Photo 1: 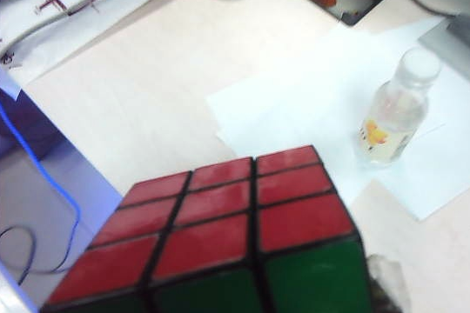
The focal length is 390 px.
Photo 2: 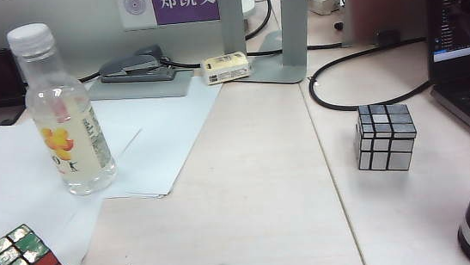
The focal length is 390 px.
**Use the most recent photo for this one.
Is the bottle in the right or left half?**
left

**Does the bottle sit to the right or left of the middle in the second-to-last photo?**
right

